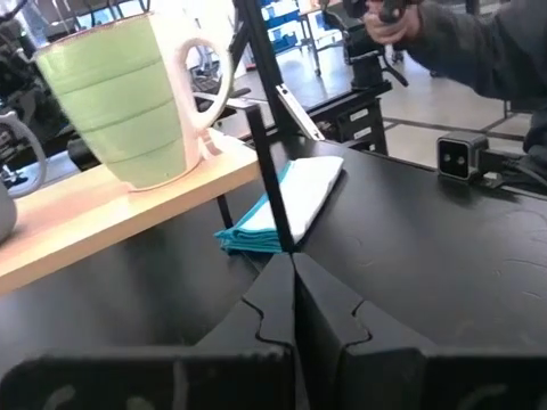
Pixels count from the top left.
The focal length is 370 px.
dist the green mug at (124, 104) to the spot at pixel (222, 313) (inches)	8.3
the green mug at (124, 104) or the spot at pixel (447, 105) farther away	spot at pixel (447, 105)
depth diff the spot at pixel (264, 38) - the spot at pixel (377, 244) (inches)	13.4
